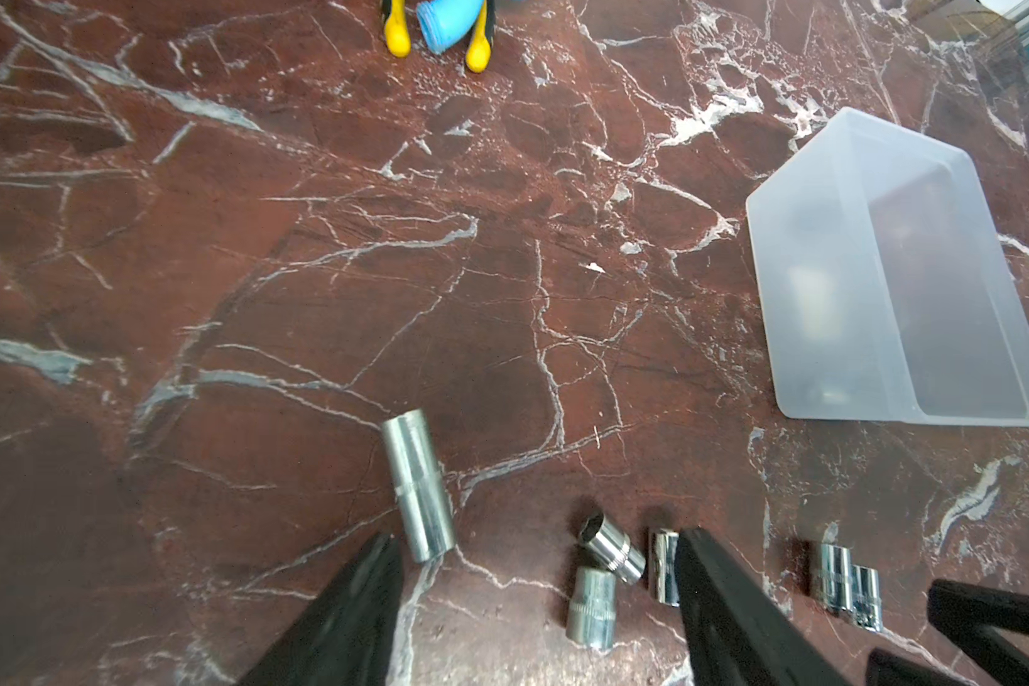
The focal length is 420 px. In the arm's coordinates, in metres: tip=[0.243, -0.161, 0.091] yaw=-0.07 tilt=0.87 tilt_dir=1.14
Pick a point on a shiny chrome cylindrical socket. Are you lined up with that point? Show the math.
Shiny chrome cylindrical socket: pixel (423, 501)
Spot straight below the gripper: (458, 509)
Offset right in the image ≈ -0.015 m
Offset up in the image ≈ 0.004 m
Image right, in the arm's axes = (cos(yaw), sin(yaw)) = (cos(-0.07), sin(-0.07)) = (0.998, -0.070)
Image up, in the arm's axes = (-sin(yaw), cos(yaw)) = (0.070, 0.998)
Move = offset right · image right + offset up · image up = -0.015 · (0.998, -0.070) + 0.004 · (0.070, 0.998) = (-0.015, 0.005) m
Goal = tip + move = (0.243, -0.161) + (-0.015, 0.005) = (0.228, -0.156) m
Length of the move = √((-0.015)² + 0.005²) = 0.016 m
Lined up (within 0.02 m)? 0.016 < 0.02, so yes
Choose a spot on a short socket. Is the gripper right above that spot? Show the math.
Short socket: pixel (591, 605)
Spot straight below the gripper: (458, 509)
Offset right in the image ≈ 0.049 m
Offset up in the image ≈ -0.033 m
Image right, in the arm's axes = (cos(yaw), sin(yaw)) = (cos(-0.07), sin(-0.07)) = (0.998, -0.070)
Image up, in the arm's axes = (-sin(yaw), cos(yaw)) = (0.070, 0.998)
Move = offset right · image right + offset up · image up = 0.049 · (0.998, -0.070) + (-0.033) · (0.070, 0.998) = (0.047, -0.036) m
Goal = tip + move = (0.243, -0.161) + (0.047, -0.036) = (0.290, -0.197) m
Length of the move = √(0.047² + (-0.036)²) = 0.059 m
Lined up (within 0.02 m)? 0.059 ≥ 0.02, so no
